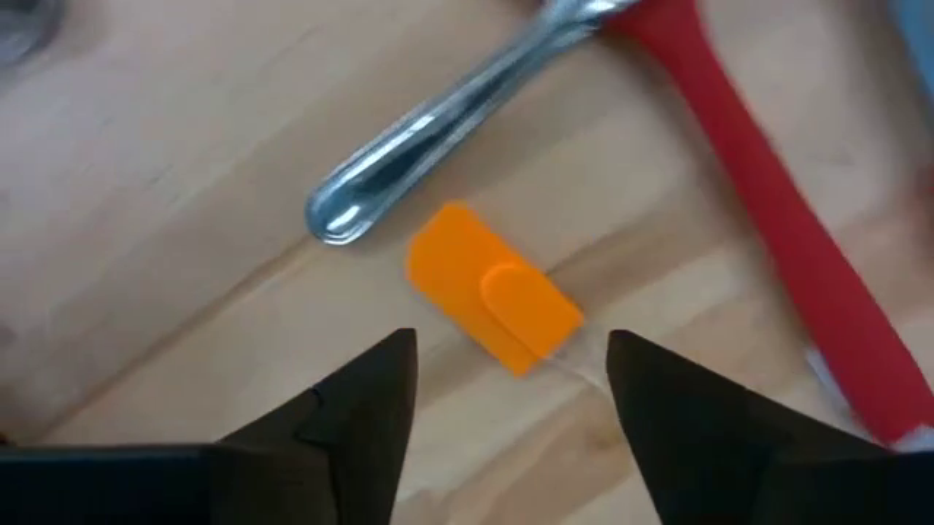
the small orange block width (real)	0.030 meters
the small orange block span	0.059 meters
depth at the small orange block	0.154 meters
